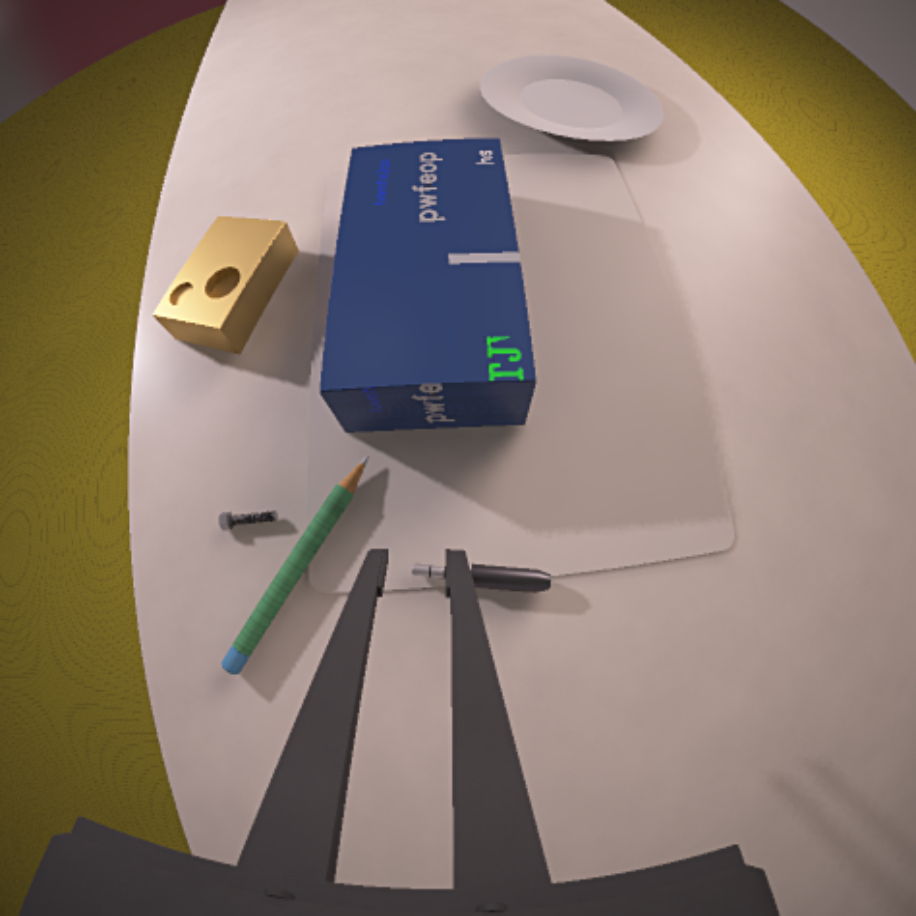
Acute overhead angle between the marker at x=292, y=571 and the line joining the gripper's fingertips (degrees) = 58
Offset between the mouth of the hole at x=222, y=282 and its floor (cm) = 1
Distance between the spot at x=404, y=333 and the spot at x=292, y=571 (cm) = 13
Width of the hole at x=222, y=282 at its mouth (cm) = 3
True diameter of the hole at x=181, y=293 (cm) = 2
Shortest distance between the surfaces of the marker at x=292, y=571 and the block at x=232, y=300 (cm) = 12
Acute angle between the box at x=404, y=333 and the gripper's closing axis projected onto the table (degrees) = 89
